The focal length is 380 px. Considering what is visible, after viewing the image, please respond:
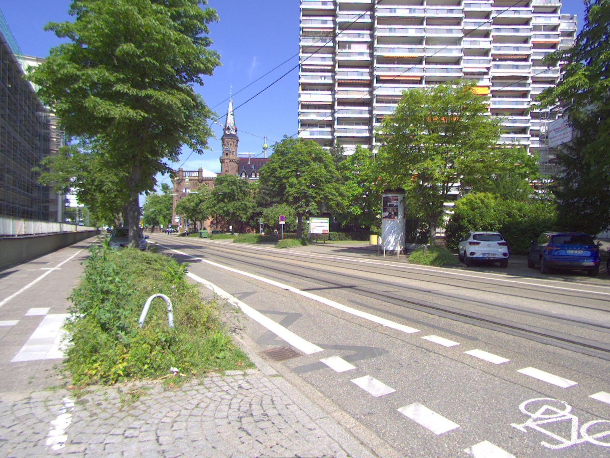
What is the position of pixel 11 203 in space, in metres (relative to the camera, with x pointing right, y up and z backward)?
(-35.65, 2.98, -44.84)

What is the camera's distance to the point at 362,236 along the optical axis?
160ft

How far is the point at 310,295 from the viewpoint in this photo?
27.6ft

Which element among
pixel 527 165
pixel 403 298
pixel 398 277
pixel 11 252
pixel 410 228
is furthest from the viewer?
pixel 527 165

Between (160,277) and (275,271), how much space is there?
211 inches

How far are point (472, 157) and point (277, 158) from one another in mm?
21936

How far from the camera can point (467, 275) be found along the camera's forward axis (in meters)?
12.7

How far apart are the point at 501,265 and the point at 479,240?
4.65ft

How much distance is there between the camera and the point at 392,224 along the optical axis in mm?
24729

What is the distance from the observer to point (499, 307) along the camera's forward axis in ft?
23.5

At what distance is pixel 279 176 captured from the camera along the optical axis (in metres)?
37.4

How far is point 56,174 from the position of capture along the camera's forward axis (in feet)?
75.0

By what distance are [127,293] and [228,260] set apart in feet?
38.0

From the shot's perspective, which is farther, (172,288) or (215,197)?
(215,197)

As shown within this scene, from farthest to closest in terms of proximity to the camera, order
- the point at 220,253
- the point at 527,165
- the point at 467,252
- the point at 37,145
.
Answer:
the point at 37,145 → the point at 527,165 → the point at 220,253 → the point at 467,252

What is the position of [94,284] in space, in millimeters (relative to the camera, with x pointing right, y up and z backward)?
(-2188, -551, -3854)

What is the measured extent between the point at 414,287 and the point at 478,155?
484 inches

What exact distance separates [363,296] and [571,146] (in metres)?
16.9

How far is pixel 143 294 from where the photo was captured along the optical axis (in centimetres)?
680

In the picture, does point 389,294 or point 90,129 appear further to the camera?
point 90,129

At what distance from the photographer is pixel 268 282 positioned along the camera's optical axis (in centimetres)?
1032

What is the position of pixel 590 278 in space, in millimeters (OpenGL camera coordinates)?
(9659, -1628, -12903)
